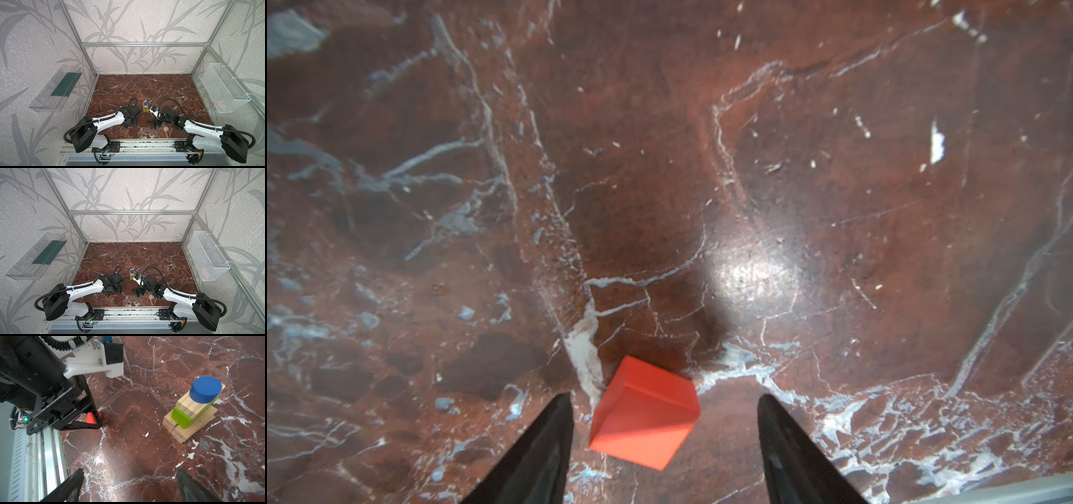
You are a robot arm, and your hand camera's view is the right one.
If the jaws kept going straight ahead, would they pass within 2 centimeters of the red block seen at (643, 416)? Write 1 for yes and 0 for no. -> 1
